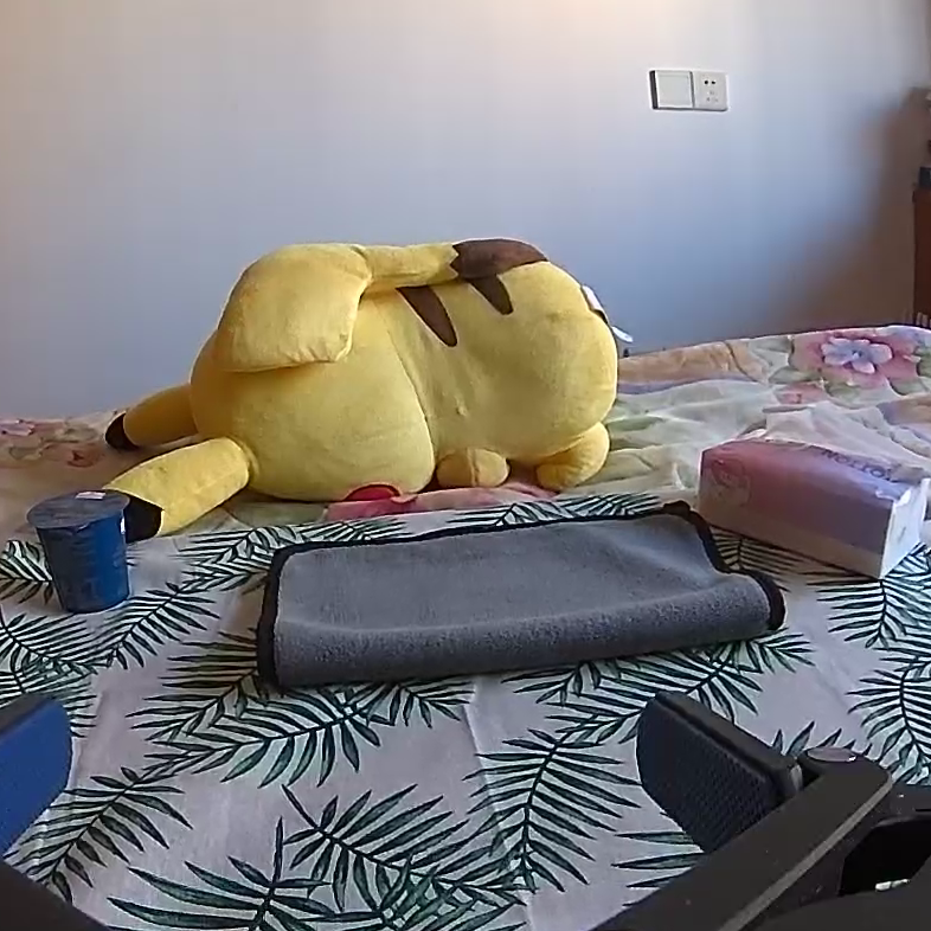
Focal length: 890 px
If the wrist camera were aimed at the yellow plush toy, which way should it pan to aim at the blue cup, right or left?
Left
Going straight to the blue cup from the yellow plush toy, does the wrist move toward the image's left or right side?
Left
